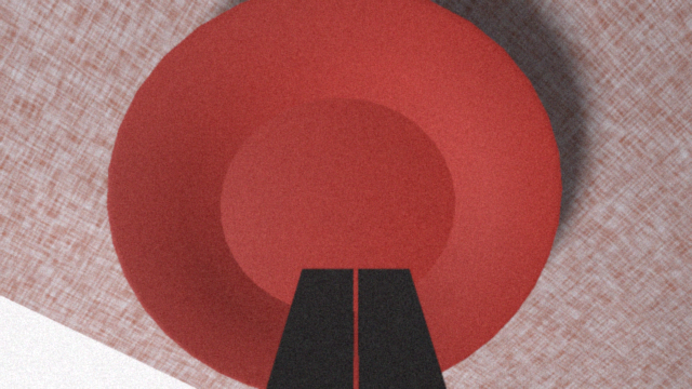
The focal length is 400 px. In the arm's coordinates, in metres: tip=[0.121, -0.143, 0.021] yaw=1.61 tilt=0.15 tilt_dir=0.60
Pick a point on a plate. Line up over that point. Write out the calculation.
Plate: at (331, 174)
Spot straight below the gripper: (336, 157)
Error right in the image ≈ -0.002 m
Error up in the image ≈ -0.009 m
Image right, in the arm's axes = (cos(yaw), sin(yaw)) = (cos(1.61), sin(1.61)) = (-0.039, 0.999)
Image up, in the arm's axes = (-sin(yaw), cos(yaw)) = (-0.999, -0.039)
Move = error right × image right + error up × image up = -0.002 × (-0.039, 0.999) + (-0.009) × (-0.999, -0.039) = (0.009, -0.002) m
Goal = tip + move = (0.121, -0.143) + (0.009, -0.002) = (0.130, -0.145) m
Distance to move = √(0.009² + (-0.002)²) = 0.009 m
Lined up to begin with (within 0.02 m)? 0.009 < 0.02, so yes
